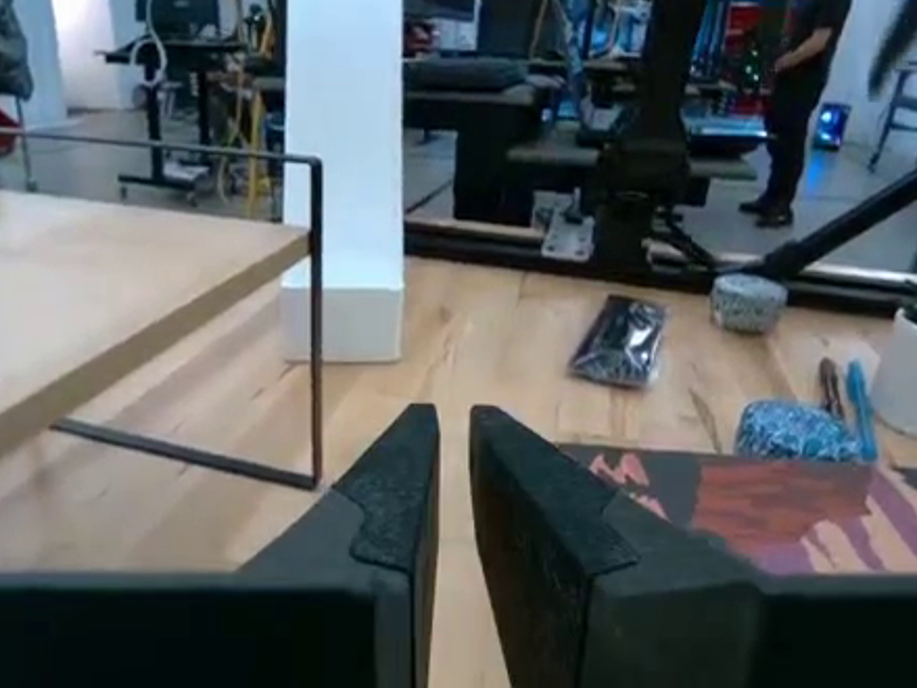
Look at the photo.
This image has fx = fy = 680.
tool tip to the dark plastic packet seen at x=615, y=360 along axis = 389mm
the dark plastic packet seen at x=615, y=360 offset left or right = right: 159mm
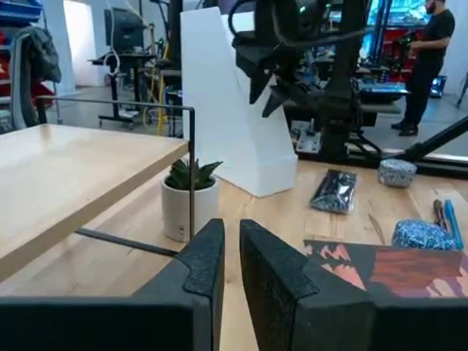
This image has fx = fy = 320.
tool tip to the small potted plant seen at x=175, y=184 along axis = 289mm
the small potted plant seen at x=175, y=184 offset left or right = left: 50mm
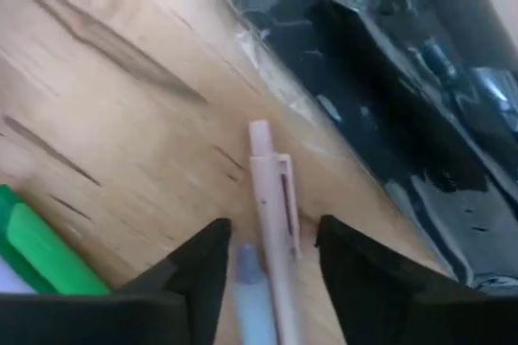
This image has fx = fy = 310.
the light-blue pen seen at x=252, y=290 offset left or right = left: 7mm
